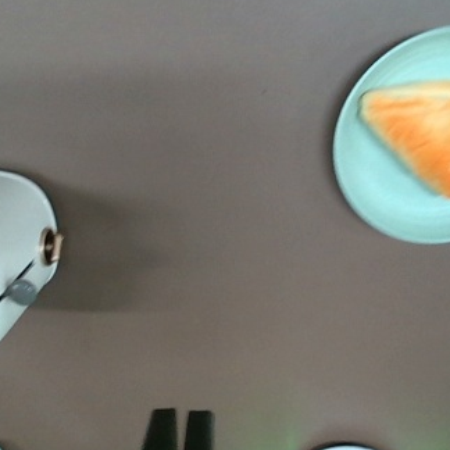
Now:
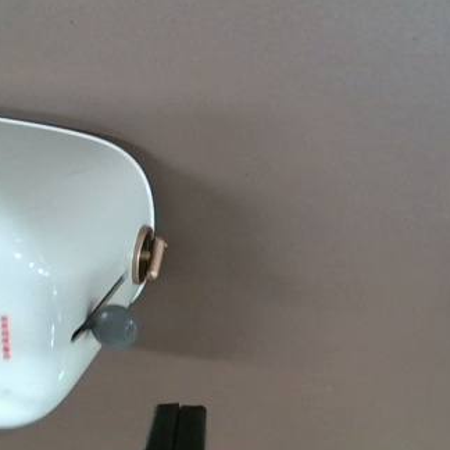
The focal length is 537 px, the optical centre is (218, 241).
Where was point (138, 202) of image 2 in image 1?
[39, 213]
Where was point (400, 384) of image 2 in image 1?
[241, 312]
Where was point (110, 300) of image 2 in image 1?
[23, 277]
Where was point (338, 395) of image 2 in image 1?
[202, 325]
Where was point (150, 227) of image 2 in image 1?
[51, 227]
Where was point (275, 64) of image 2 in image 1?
[116, 113]
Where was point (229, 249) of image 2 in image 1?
[110, 235]
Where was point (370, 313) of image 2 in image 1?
[210, 267]
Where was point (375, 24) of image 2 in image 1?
[174, 83]
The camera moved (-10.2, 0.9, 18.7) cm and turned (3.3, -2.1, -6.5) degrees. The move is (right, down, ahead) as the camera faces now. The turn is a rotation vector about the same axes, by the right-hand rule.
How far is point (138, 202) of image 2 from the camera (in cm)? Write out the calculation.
In image 1: (39, 213)
Lens distortion: small
Without the rotation = (39, 213) rotated by (-3.3, 2.1, 6.5) degrees = (63, 225)
Parallax in x = 63 − 138 = -75 px
Pixels from centre = 63 − 218 = -155 px
Depth = (focal length × move right − pixels from centre × move ahead) ÷ parallax = (537 × (-10.2) − (-155) × 18.7) ÷ (-75) = (-5477.4 − (-2898.5)) ÷ (-75) = -2578.9 ÷ (-75) = 34.4 cm
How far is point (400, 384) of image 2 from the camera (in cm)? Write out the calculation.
In image 1: (241, 312)
Lens distortion: small
Without the rotation = (241, 312) rotated by (-3.3, 2.1, 6.5) degrees = (251, 347)
Parallax in x = 251 − 400 = -149 px
Pixels from centre = 251 − 218 = 33 px
Depth = (focal length × move right − pixels from centre × move ahead) ÷ parallax = (537 × (-10.2) − 33 × 18.7) ÷ (-149) = (-5477.4 − 617.1) ÷ (-149) = -6094.5 ÷ (-149) = 40.9 cm
